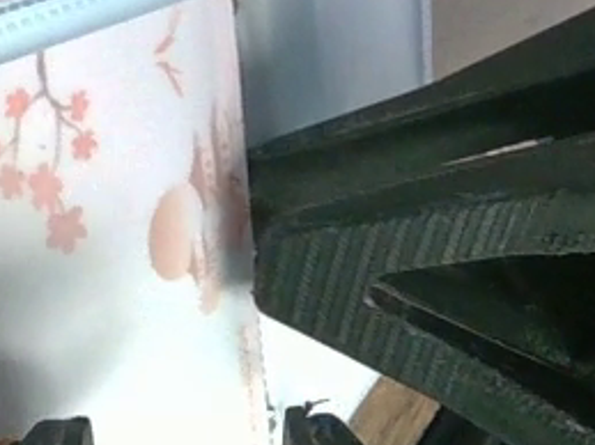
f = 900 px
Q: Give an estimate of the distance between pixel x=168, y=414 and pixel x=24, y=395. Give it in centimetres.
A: 3.0 centimetres
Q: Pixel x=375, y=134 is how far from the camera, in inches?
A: 5.5 inches
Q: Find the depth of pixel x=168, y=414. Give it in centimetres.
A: 12.4 centimetres
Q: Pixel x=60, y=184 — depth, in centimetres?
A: 9.7 centimetres
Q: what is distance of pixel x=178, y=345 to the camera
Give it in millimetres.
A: 123 millimetres
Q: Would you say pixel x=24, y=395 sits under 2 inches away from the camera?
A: no
